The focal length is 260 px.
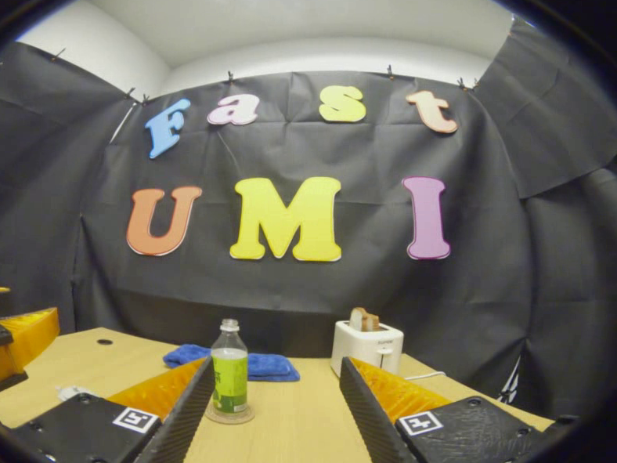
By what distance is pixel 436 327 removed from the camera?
0.66 m

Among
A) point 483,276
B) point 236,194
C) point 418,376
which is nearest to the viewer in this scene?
point 418,376

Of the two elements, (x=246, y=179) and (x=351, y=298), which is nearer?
(x=351, y=298)

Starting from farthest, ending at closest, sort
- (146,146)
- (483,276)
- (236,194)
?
(146,146) > (236,194) > (483,276)

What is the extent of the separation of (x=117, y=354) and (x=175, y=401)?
2.306 ft

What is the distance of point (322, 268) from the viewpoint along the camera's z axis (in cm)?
74.2

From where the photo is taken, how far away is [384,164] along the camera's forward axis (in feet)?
2.77

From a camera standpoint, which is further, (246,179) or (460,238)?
(246,179)

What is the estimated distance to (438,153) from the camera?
0.82m

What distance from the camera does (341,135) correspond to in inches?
36.06

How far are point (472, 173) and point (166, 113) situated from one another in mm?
1525

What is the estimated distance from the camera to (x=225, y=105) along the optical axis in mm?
1058

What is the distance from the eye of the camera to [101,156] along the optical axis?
97.5 cm

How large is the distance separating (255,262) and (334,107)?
81.8 centimetres

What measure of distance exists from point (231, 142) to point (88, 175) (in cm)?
81.1

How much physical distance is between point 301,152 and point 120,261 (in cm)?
87.0

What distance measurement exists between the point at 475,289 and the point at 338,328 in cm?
46.7

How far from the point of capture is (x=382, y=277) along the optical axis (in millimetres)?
710

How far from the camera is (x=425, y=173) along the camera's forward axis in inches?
31.38

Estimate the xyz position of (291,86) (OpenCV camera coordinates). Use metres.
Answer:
(-0.062, -0.830, 1.061)

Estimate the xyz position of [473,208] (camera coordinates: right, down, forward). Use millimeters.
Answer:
(569, -100, 724)

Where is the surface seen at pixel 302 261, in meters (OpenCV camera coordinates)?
(-0.017, 0.102, 0.753)

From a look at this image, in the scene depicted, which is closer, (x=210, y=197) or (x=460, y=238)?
(x=460, y=238)
